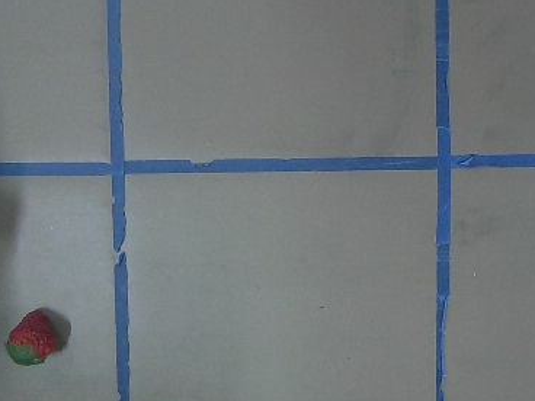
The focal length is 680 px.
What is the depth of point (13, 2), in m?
0.493
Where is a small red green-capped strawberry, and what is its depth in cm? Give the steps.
Pixel: (34, 340)
Endpoints: (17, 324), (46, 357)
Size in the image = sqrt((46 - 17)^2 + (357 - 324)^2) = 44 px
Actual size: about 3.2 cm
Distance = focal length * actual size / size in the image = 680 * 3.2 / 44 = 49.5 cm
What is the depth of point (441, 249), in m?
0.512
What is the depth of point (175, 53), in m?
0.498
